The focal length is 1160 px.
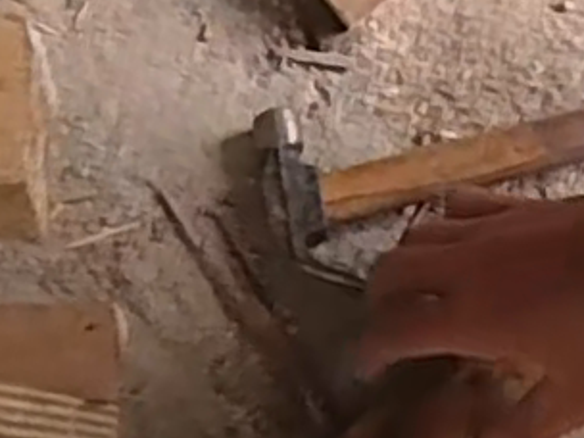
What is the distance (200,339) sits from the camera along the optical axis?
0.54m

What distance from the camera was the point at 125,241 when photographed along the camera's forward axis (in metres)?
0.55

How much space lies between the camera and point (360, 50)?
0.57m

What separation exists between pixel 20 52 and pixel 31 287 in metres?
0.30

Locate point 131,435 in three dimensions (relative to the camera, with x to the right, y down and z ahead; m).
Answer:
(-0.072, 0.097, 0.532)

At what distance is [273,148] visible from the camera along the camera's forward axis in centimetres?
53.9

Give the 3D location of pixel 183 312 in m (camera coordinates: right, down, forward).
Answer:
(-0.050, 0.043, 0.541)

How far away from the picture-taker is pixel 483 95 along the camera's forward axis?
564mm

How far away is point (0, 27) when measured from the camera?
260mm

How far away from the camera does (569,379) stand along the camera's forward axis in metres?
0.44

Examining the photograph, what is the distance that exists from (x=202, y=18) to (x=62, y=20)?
7.1 centimetres

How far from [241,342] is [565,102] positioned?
194mm

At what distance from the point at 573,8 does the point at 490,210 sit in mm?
147

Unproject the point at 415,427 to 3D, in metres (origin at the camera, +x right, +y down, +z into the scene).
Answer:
(0.053, 0.088, 0.496)

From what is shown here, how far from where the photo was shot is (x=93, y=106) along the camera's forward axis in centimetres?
57.2

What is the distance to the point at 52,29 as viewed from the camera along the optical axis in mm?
587

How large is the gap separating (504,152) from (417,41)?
0.08 m
